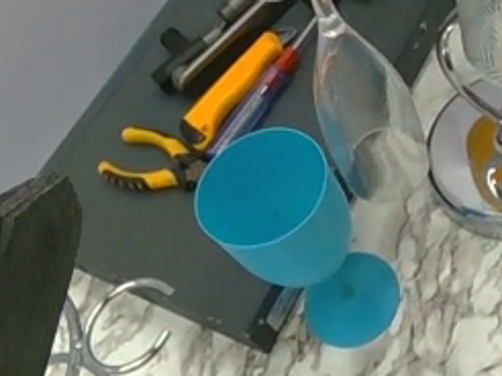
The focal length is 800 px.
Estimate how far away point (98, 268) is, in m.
0.64
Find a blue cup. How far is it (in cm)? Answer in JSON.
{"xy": [272, 205], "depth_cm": 52.6}
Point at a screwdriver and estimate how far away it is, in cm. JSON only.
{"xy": [254, 109], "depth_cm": 67.1}
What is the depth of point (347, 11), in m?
0.73
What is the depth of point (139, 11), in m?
0.85
